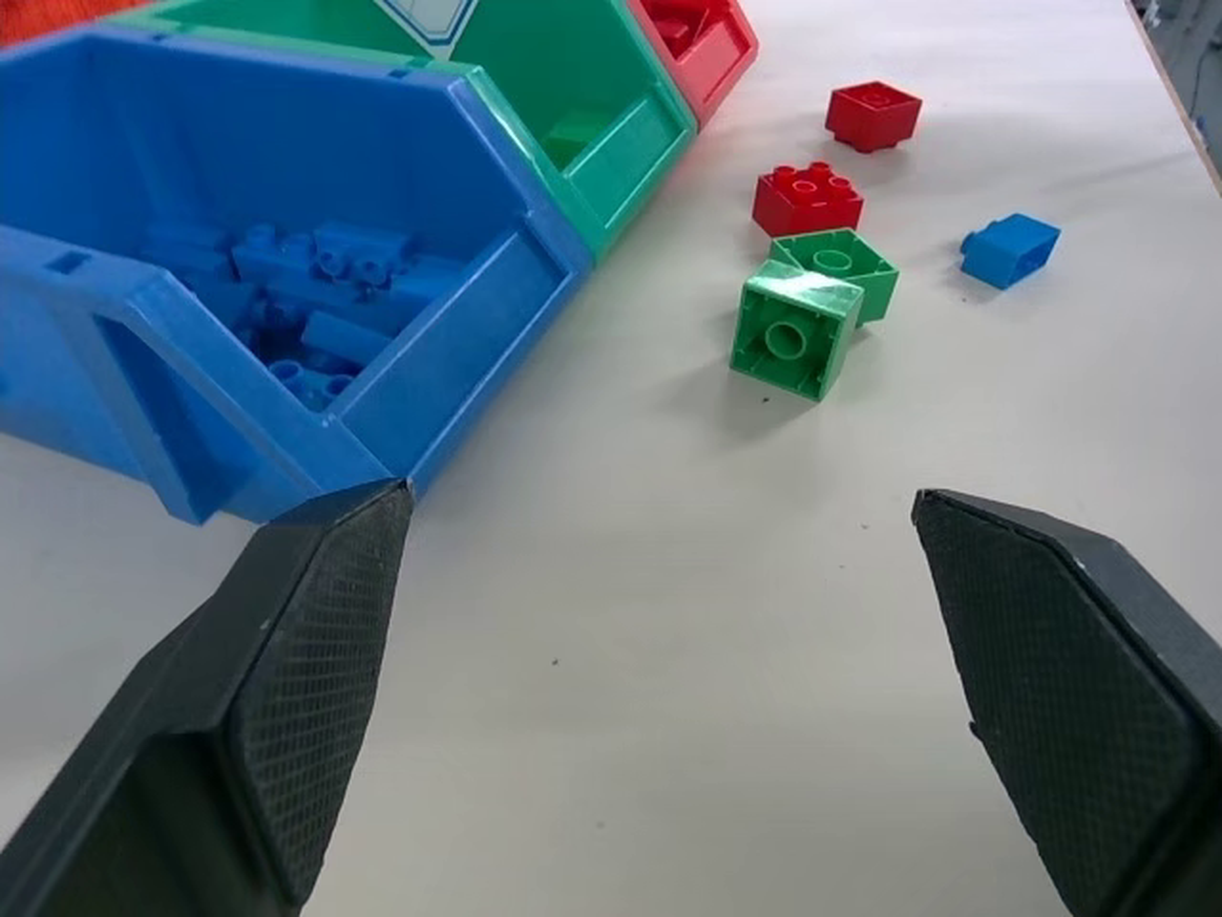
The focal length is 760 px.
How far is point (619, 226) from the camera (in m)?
0.25
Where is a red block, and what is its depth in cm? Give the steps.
Location: (871, 115)
Edge pixels: (831, 104), (913, 131)
Size in pixels = sqrt((913 - 831)^2 + (131 - 104)^2) = 86 px
Actual size: about 4.2 cm
Distance = focal length * actual size / size in pixels = 760 * 4.2 / 86 = 37.1 cm
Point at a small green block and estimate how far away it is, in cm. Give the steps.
Location: (799, 314)
Edge pixels: (774, 384), (811, 271)
Size in pixels = sqrt((811 - 774)^2 + (384 - 271)^2) = 119 px
Actual size: about 3.6 cm
Distance = focal length * actual size / size in pixels = 760 * 3.6 / 119 = 23.0 cm
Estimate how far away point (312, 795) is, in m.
0.07
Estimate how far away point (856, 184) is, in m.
0.34
